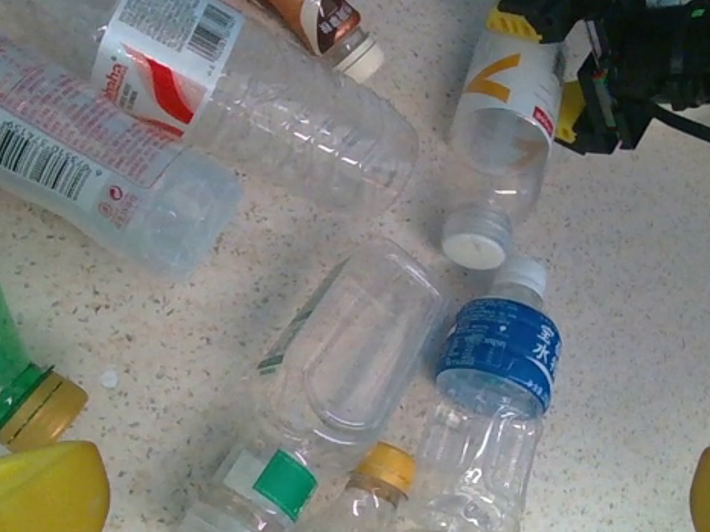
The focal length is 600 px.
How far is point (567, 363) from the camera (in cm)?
41.5
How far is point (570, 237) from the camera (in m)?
0.46
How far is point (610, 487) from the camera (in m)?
0.40
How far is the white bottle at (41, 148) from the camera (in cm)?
23.8
